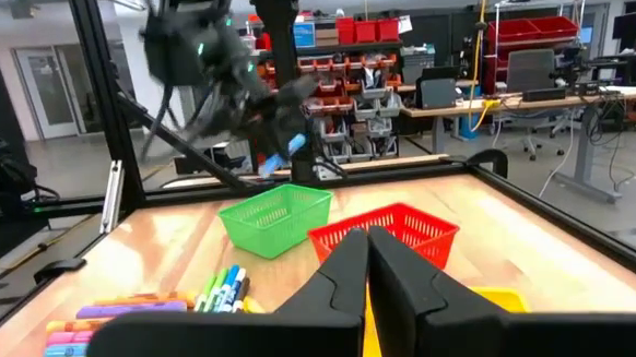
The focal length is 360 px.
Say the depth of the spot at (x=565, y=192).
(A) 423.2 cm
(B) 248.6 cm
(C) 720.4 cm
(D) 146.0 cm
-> B
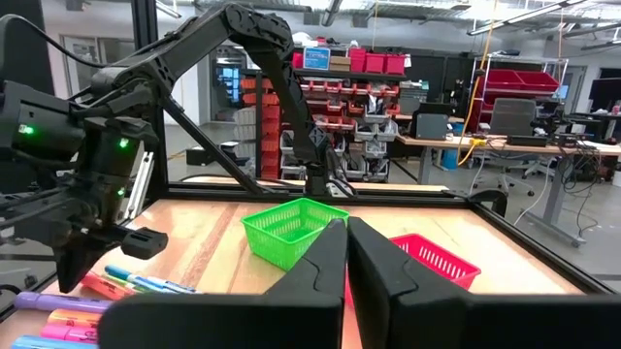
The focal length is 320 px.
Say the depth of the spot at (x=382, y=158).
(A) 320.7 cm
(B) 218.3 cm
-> B
